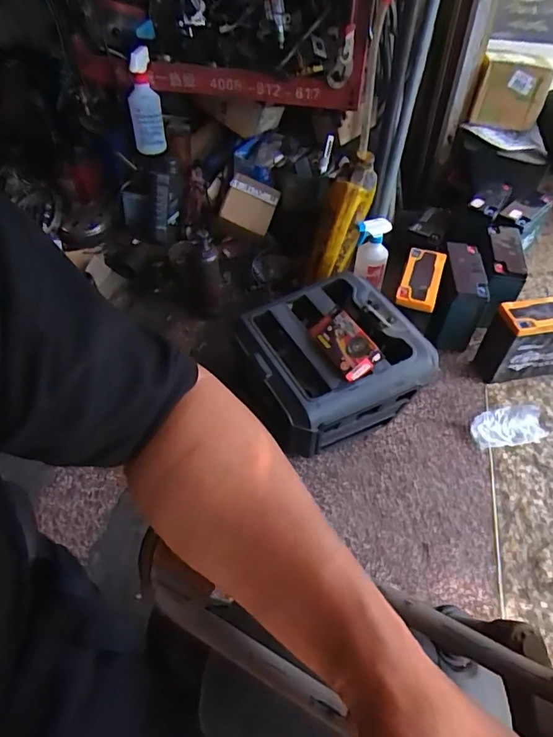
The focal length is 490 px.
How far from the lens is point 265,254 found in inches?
48.65

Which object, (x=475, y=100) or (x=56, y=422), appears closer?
(x=56, y=422)

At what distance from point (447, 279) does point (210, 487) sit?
2.844 ft

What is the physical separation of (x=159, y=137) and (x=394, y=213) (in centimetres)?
70.4

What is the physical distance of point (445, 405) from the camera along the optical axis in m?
1.006

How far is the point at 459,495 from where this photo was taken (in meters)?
0.879

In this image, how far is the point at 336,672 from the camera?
230 millimetres

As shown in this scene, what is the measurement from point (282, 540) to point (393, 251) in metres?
1.146

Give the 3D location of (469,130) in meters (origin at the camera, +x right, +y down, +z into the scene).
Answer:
(0.512, -0.633, 1.304)

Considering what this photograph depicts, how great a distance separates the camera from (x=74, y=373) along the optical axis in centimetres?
25.0

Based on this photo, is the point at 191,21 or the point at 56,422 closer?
the point at 56,422

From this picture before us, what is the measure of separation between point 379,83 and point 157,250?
2.411ft

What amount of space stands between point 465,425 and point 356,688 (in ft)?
2.732

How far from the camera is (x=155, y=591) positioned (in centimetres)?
31.7

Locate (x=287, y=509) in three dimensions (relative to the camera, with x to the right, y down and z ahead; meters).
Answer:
(0.006, 0.078, 0.271)

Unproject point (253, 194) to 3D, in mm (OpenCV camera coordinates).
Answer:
(-56, -433, 1218)

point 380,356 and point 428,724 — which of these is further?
point 380,356

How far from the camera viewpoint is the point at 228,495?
0.924 feet

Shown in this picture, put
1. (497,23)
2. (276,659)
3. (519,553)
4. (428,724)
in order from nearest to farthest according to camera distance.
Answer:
(428,724), (276,659), (519,553), (497,23)

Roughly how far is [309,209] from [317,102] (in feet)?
0.729

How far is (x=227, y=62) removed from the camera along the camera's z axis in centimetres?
103.6

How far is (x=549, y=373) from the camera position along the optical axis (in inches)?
41.39

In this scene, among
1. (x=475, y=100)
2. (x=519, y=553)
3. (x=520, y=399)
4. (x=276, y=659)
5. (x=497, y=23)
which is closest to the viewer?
(x=276, y=659)
